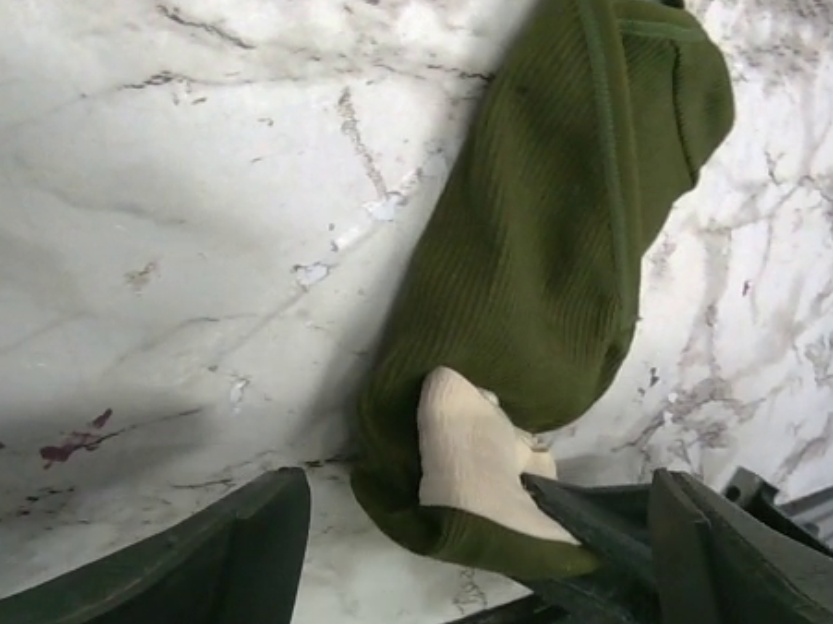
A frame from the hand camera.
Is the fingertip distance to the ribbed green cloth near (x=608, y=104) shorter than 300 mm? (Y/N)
Y
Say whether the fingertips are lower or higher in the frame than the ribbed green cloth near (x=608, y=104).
lower
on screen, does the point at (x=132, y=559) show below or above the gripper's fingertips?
below
